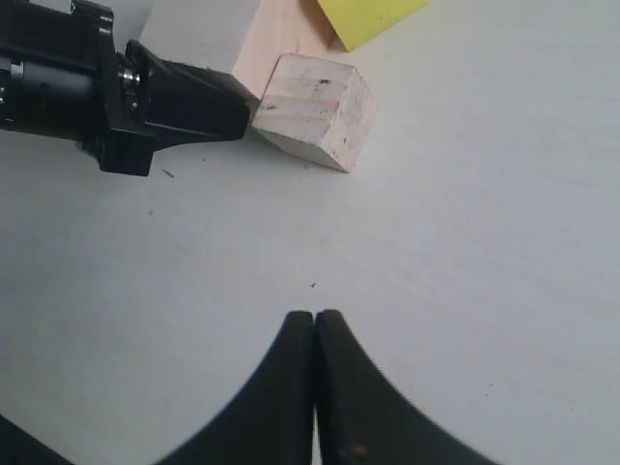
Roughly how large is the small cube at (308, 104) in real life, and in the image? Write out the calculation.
True size: about 6.9 cm
Opposite edges: (267, 88), (368, 129)
Size in the image = sqrt((368 - 267)^2 + (129 - 88)^2) = 109 px
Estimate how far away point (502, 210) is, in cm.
26.4
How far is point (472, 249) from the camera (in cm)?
26.6
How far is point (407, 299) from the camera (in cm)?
27.4
